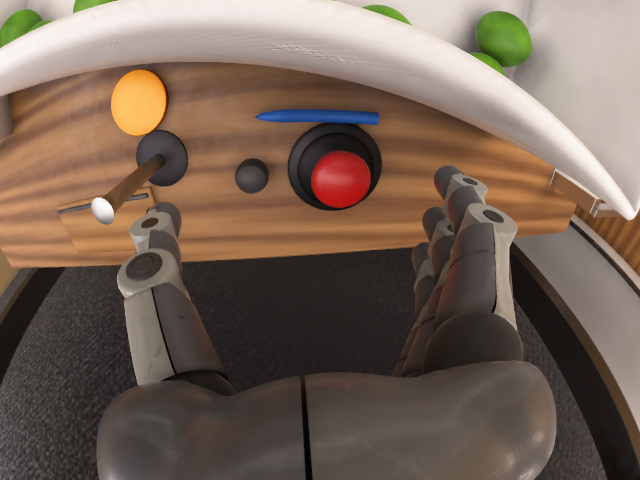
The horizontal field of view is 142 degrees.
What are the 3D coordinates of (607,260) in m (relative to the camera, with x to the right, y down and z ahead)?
(0.972, 0.069, 0.474)

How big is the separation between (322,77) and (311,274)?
810 millimetres

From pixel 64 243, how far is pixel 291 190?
530mm

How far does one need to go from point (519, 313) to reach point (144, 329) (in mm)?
1163

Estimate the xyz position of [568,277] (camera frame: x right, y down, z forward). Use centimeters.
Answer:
(97.4, 14.7, 66.7)

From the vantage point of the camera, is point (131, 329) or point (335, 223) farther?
point (335, 223)

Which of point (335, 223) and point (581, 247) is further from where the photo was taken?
point (581, 247)

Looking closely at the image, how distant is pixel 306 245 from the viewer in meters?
0.444

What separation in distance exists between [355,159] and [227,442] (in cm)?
31.2

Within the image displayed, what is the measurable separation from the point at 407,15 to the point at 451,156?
0.759ft

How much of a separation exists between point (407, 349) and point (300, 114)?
0.291 metres

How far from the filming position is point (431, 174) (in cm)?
38.6

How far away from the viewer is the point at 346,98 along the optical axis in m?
0.307

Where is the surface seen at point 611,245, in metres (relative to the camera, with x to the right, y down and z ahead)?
(1.104, 0.021, 0.519)

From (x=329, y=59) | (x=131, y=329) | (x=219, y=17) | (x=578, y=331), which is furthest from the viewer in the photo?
(x=578, y=331)

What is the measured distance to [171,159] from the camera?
31.7 centimetres

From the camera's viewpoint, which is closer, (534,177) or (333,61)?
(333,61)

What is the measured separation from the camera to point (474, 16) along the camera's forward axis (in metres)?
0.221

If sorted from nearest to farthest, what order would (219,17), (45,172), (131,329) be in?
(219,17) → (131,329) → (45,172)

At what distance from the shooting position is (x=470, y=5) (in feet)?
0.693

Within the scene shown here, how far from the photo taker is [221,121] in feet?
1.004

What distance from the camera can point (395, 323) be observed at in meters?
0.817

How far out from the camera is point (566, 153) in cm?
8.0
